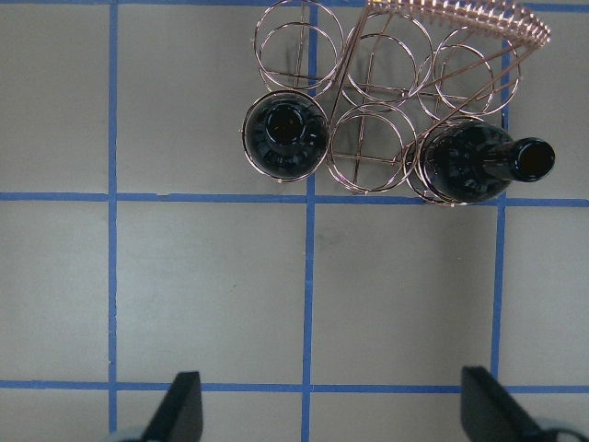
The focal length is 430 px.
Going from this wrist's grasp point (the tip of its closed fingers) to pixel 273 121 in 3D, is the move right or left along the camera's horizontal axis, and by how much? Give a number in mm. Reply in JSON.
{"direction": "left", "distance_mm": 27}

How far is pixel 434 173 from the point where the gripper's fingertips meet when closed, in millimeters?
275

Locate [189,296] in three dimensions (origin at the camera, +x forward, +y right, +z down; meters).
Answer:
(0.531, -0.138, 0.098)

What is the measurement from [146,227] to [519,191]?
464 millimetres

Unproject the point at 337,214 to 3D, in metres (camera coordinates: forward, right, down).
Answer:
(0.527, 0.046, -0.005)

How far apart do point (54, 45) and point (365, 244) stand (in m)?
0.450

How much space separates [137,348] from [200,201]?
0.662 ft

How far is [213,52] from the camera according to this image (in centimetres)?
51.5

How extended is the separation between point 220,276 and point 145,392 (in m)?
0.176

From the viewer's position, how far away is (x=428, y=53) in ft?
1.698

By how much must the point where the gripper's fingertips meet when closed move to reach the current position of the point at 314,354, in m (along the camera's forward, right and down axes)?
(0.376, 0.007, 0.112)

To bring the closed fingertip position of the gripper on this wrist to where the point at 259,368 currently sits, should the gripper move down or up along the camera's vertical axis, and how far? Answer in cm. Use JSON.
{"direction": "down", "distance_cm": 13.0}

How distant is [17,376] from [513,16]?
2.099ft

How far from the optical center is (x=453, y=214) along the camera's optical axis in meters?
0.528

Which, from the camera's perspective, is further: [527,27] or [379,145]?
[379,145]

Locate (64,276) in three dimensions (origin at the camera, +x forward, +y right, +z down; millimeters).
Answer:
(528, -292, 73)

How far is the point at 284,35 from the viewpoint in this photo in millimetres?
515

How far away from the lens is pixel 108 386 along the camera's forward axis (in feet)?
1.756

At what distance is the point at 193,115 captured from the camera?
519mm

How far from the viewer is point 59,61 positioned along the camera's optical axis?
51.4cm

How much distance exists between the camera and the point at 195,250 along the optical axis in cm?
52.8

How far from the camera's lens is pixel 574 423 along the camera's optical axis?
0.543m

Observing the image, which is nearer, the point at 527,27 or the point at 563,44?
the point at 527,27

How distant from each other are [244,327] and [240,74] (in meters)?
0.313
